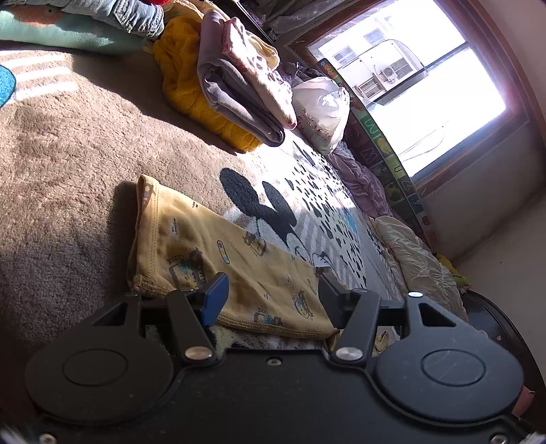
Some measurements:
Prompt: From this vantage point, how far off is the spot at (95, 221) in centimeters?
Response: 12.1 centimetres

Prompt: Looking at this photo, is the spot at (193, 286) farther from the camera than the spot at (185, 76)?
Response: no

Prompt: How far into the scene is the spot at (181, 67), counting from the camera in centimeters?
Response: 24.0 centimetres

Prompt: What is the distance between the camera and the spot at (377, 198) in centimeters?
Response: 148.1 centimetres

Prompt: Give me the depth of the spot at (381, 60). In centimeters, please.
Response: 156.0 centimetres

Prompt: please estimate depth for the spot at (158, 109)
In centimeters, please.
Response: 22.9 centimetres

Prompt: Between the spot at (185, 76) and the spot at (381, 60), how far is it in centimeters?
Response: 194.2 centimetres

